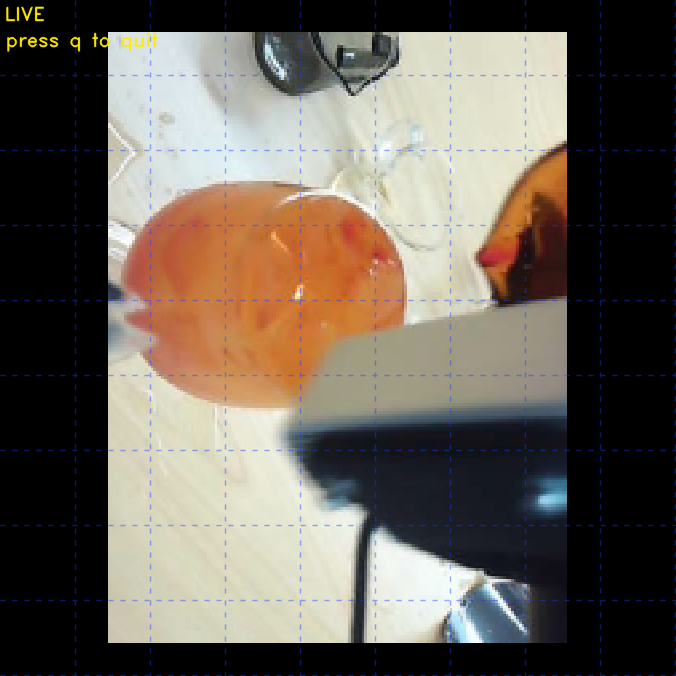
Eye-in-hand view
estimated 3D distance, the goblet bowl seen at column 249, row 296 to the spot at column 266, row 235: 18 mm
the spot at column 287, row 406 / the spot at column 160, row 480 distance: 208 mm
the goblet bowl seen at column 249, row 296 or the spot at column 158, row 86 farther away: the spot at column 158, row 86
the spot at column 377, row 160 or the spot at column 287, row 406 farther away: the spot at column 377, row 160
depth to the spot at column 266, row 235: 211 mm
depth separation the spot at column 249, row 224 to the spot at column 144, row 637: 198 mm
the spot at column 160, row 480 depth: 412 mm
